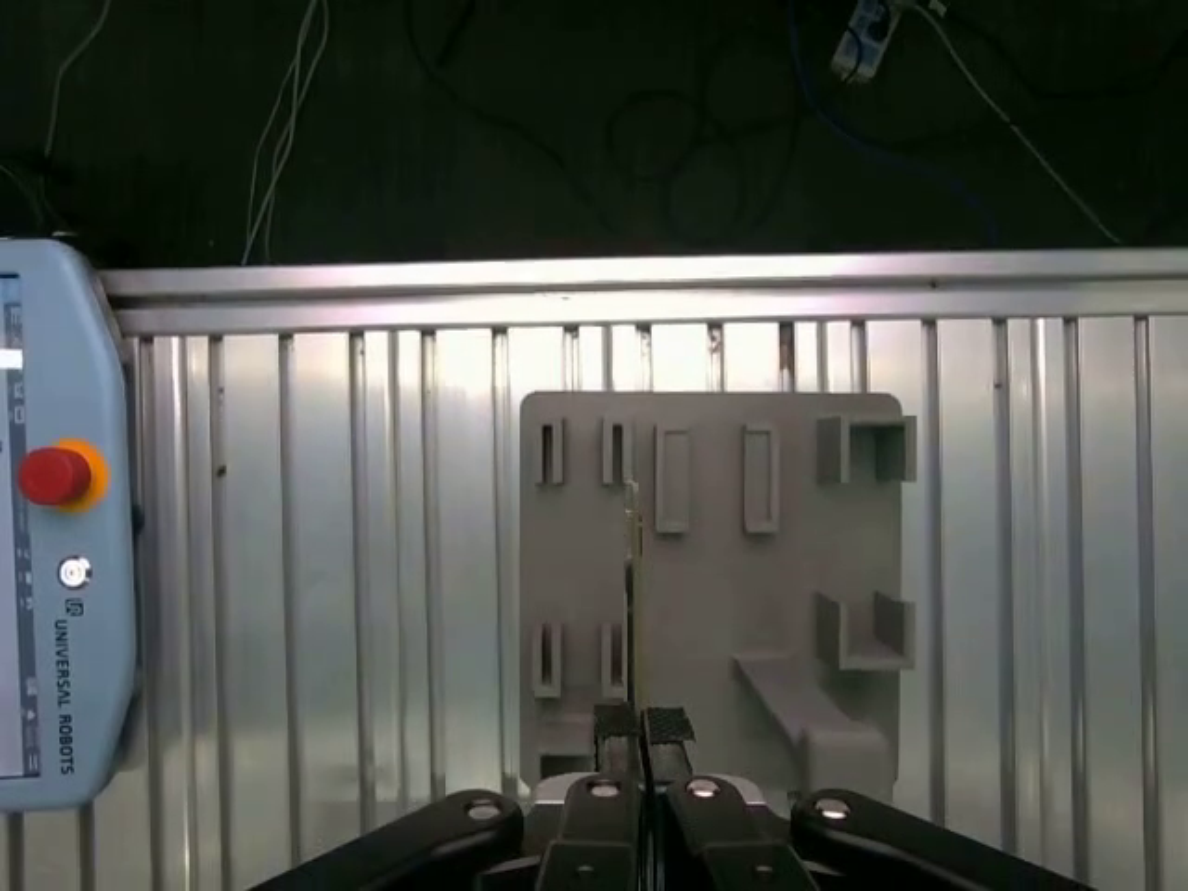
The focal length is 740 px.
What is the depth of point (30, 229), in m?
1.254
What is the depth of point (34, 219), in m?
1.254
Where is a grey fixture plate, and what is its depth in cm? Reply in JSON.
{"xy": [715, 559], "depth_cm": 39.9}
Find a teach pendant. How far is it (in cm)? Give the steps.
Location: (56, 559)
Endpoints: (68, 247), (68, 808)
Size in the image = 808 - 247 = 561 px
Physical size ≈ 29.1 cm
Depth = focal length * physical size / size in the image = 740 * 29.1 / 561 = 38.4 cm
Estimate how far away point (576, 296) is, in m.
0.410
